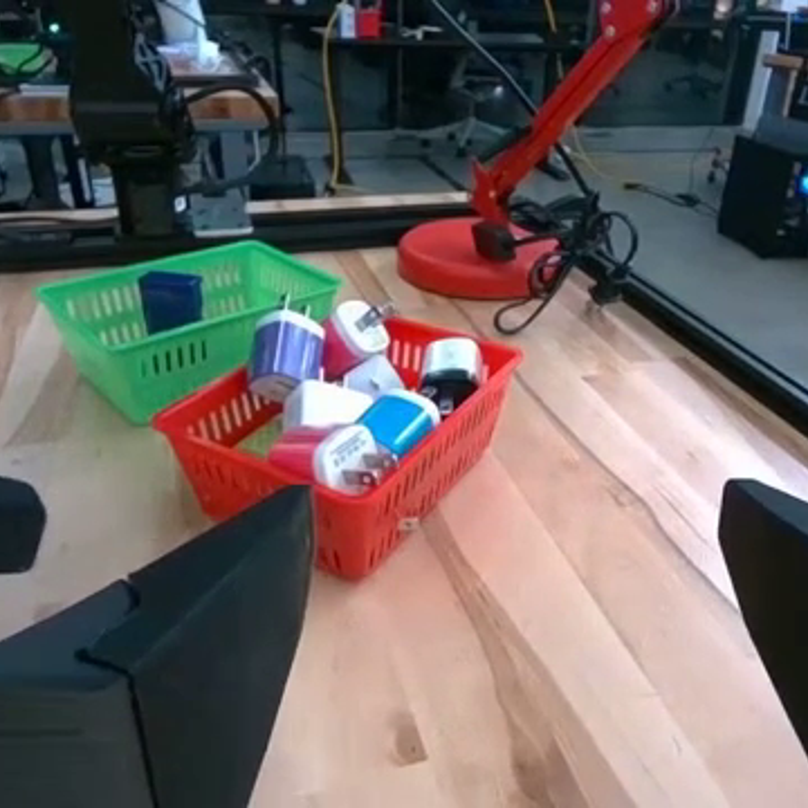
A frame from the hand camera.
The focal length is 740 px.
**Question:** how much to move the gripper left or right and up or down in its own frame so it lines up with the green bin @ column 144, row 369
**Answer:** 18 centimetres left, 6 centimetres down

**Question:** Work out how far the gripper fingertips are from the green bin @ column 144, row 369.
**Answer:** 34 centimetres

